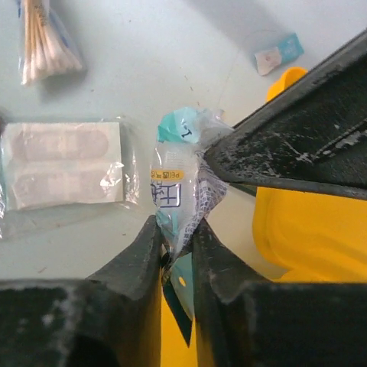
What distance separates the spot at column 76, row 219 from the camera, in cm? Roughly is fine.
27 centimetres.
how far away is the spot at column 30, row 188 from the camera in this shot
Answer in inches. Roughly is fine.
10 inches.
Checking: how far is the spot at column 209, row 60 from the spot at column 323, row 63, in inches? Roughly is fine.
9 inches.
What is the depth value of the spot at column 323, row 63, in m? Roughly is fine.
0.10 metres.
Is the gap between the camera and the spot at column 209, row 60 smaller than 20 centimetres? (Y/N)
N.
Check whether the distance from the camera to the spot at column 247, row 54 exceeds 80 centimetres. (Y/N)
N.
